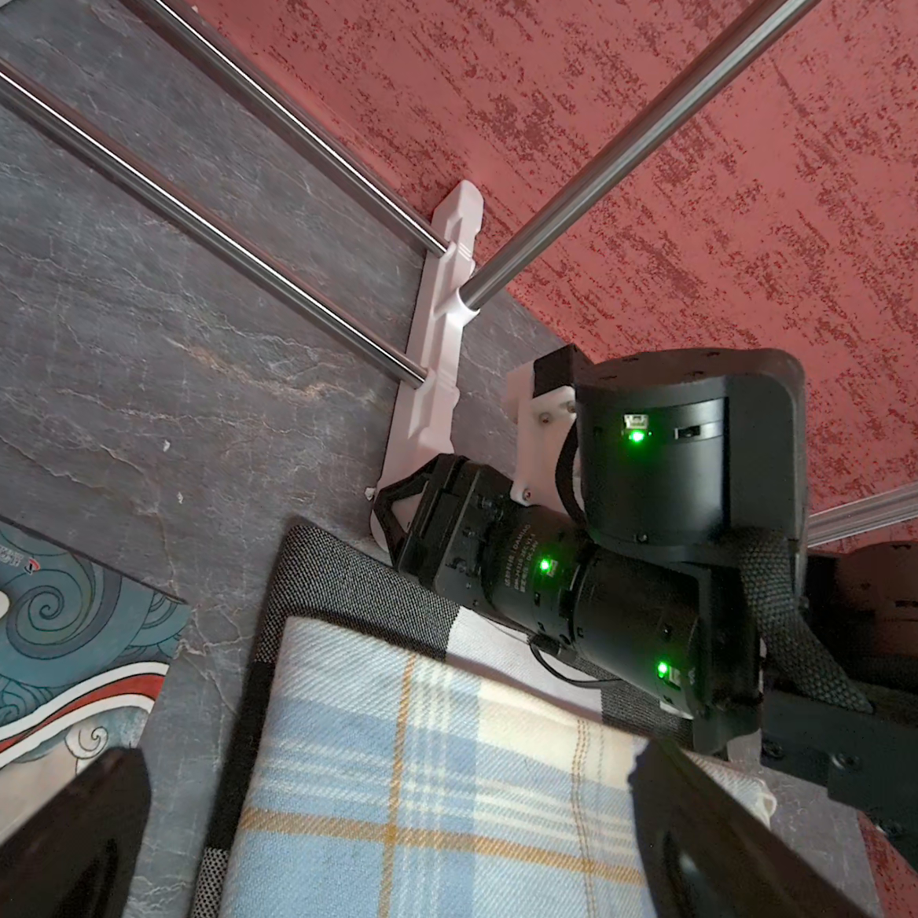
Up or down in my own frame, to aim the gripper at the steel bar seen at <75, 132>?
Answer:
up
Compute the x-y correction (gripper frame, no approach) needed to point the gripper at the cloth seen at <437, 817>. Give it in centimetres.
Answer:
2.6 centimetres right, 19.0 centimetres down
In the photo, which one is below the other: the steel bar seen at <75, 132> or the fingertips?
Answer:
the fingertips
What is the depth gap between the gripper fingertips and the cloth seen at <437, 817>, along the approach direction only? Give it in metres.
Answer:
about 0.107 metres
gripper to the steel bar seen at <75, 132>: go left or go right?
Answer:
left
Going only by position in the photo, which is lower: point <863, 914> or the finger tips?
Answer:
point <863, 914>
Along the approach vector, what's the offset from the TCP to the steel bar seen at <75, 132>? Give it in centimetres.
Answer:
about 31.5 centimetres
